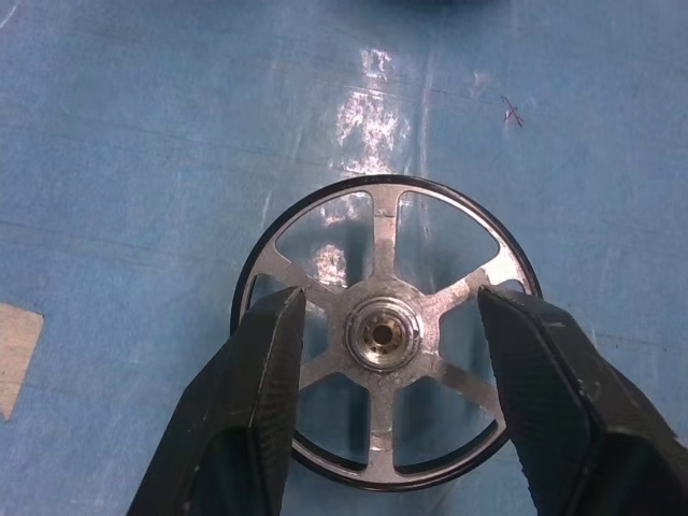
> How far is the spot at (x=48, y=491) from where the picture was taken?
I'd say 0.120 metres.
> Taking 0.05 metres as the threshold, is the rotor at pixel (x=384, y=334) beyond it from the camera? Write 1 for yes and 0 for no.
1
> I'd like the distance from the camera to the spot at (x=478, y=189).
It's 0.154 metres away.
> Can you tell if the spot at (x=435, y=404) is more than 0.2 metres away from the camera? Write 1 for yes and 0 for no.
0
> what is distance of the spot at (x=334, y=337) to the camera
I'd say 0.112 metres.
> how far away is the spot at (x=656, y=256) from the camera in this shot
Around 0.157 metres.
> How far does the camera sit from the spot at (x=168, y=290)?
The camera is 0.134 metres from the spot at (x=168, y=290).
> Could you estimate how far the spot at (x=142, y=430) is from the camera?
About 0.125 metres.
